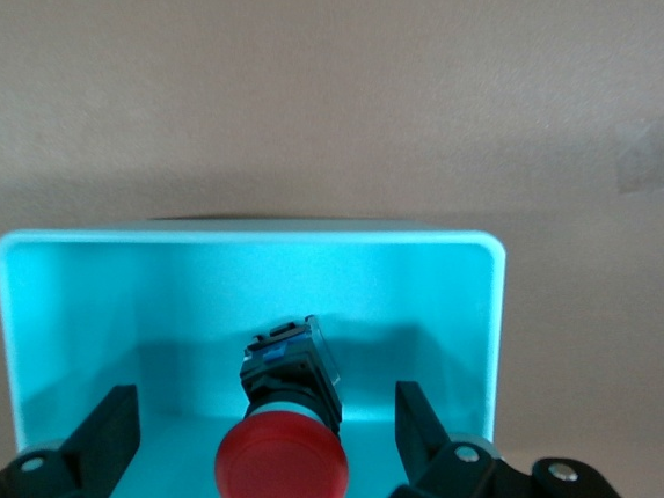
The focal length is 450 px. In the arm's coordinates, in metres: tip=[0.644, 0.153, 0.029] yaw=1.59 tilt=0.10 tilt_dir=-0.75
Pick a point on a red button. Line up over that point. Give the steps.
Red button: at (281, 462)
Where the gripper would land: (268, 394)
Offset right in the picture ≈ 0.009 m
Offset up in the picture ≈ 0.003 m
Picture right, in the arm's axes = (cos(yaw), sin(yaw)) = (cos(1.59), sin(1.59)) = (-0.019, 1.000)
Picture up, in the arm's axes = (-sin(yaw), cos(yaw)) = (-1.000, -0.019)
Move = offset right × picture right + offset up × picture up = 0.009 × (-0.019, 1.000) + 0.003 × (-1.000, -0.019) = (-0.003, 0.009) m
Goal = tip + move = (0.644, 0.153) + (-0.003, 0.009) = (0.641, 0.162) m
Distance to move = √((-0.003)² + 0.009²) = 0.009 m
Already lined up (within 0.02 m)? 0.009 < 0.02, so yes
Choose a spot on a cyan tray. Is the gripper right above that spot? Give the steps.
Cyan tray: at (247, 278)
Where the gripper would land: (268, 394)
Offset right in the picture ≈ -0.013 m
Offset up in the picture ≈ 0.033 m
Picture right, in the arm's axes = (cos(yaw), sin(yaw)) = (cos(1.59), sin(1.59)) = (-0.019, 1.000)
Picture up, in the arm's axes = (-sin(yaw), cos(yaw)) = (-1.000, -0.019)
Move = offset right × picture right + offset up × picture up = -0.013 × (-0.019, 1.000) + 0.033 × (-1.000, -0.019) = (-0.033, -0.014) m
Goal = tip + move = (0.644, 0.153) + (-0.033, -0.014) = (0.611, 0.139) m
Distance to move = √((-0.033)² + (-0.014)²) = 0.036 m
Lined up (within 0.02 m)? 0.036 ≥ 0.02, so no
